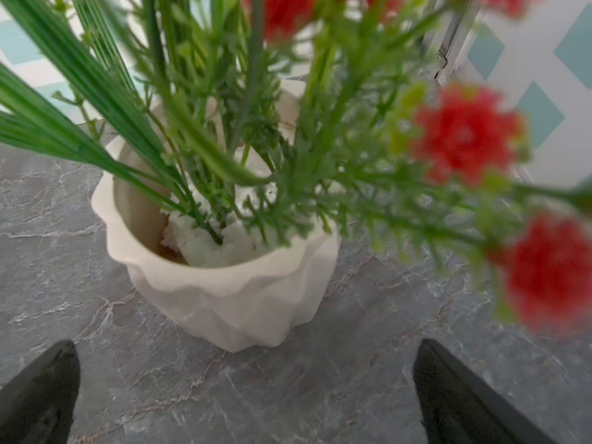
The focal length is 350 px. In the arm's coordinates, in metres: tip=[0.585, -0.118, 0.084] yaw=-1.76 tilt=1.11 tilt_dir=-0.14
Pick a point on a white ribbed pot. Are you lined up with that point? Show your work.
White ribbed pot: pixel (240, 306)
Spot straight below the gripper: (264, 397)
Offset right in the image ≈ -0.003 m
Offset up in the image ≈ 0.015 m
Image right, in the arm's axes = (cos(yaw), sin(yaw)) = (cos(-1.76), sin(-1.76)) = (-0.188, -0.982)
Image up, in the arm's axes = (-sin(yaw), cos(yaw)) = (0.982, -0.188)
Move = offset right × image right + offset up × image up = -0.003 × (-0.188, -0.982) + 0.015 × (0.982, -0.188) = (0.015, 0.000) m
New position = tip + move = (0.585, -0.118) + (0.015, 0.000) = (0.600, -0.118) m
Length of the move = √(0.015² + 0.000²) = 0.015 m
Lined up (within 0.02 m)? 0.015 < 0.02, so yes
